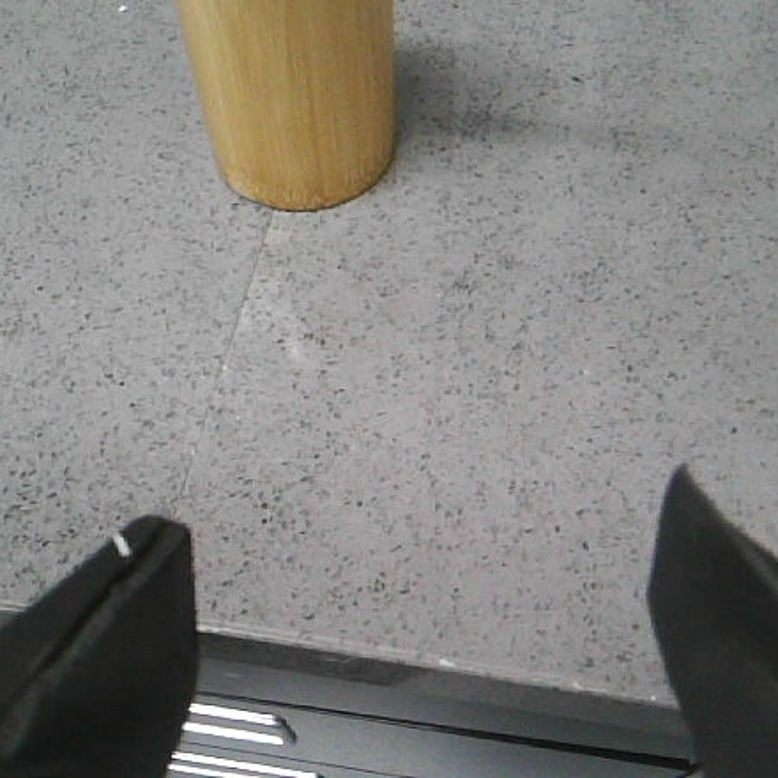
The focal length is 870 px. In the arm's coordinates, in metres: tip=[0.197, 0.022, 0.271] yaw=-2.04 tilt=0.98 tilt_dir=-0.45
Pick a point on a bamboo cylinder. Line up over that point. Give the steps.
Bamboo cylinder: at (287, 9)
Going straight down, the gripper lands: below the picture
Error right in the picture ≈ -0.043 m
Error up in the picture ≈ 0.213 m
Picture right, in the arm's axes = (cos(yaw), sin(yaw)) = (cos(-2.04), sin(-2.04)) = (-0.452, -0.892)
Picture up, in the arm's axes = (-sin(yaw), cos(yaw)) = (0.892, -0.452)
Move = error right · picture right + error up · picture up = -0.043 · (-0.452, -0.892) + 0.213 · (0.892, -0.452) = (0.209, -0.058) m
Target = tip + move = (0.197, 0.022) + (0.209, -0.058) = (0.406, -0.036) m
Distance to move = √(0.209² + (-0.058)²) = 0.217 m
Lined up to begin with (within 0.02 m)? 0.217 ≥ 0.02, so no
